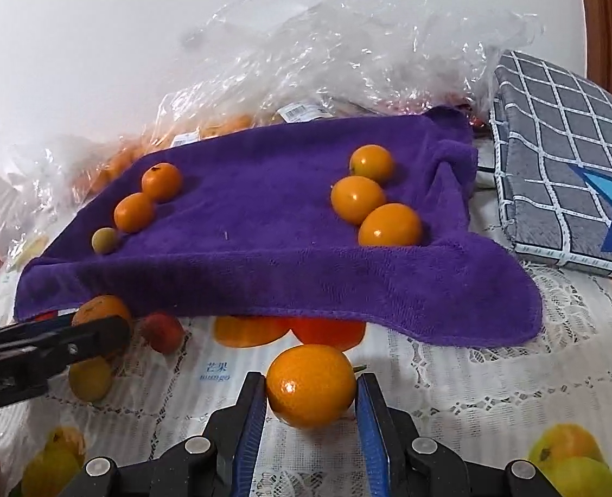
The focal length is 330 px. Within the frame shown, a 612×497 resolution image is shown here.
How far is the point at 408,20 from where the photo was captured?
26.7cm

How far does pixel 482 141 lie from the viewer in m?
0.308

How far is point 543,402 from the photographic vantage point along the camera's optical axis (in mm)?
103

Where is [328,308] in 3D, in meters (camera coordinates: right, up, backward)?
(0.011, -0.029, -0.161)

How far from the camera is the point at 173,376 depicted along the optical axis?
0.511 ft

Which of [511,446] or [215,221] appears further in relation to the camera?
[215,221]

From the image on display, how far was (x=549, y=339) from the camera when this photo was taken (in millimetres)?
125

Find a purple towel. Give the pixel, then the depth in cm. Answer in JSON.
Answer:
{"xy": [272, 232], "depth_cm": 23.1}

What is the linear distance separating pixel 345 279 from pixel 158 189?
235 millimetres

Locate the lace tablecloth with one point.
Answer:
(467, 416)

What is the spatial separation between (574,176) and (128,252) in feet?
1.220

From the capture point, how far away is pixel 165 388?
150 millimetres

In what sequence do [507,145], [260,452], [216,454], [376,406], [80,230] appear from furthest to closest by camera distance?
1. [80,230]
2. [507,145]
3. [260,452]
4. [376,406]
5. [216,454]

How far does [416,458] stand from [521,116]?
28.7 centimetres

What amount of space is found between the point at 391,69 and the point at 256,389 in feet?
1.160

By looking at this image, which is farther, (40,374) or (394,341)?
(394,341)

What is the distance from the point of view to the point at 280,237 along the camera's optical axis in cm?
22.4

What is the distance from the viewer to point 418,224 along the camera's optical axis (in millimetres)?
170

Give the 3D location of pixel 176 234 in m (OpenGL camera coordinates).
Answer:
(-0.106, 0.014, -0.259)
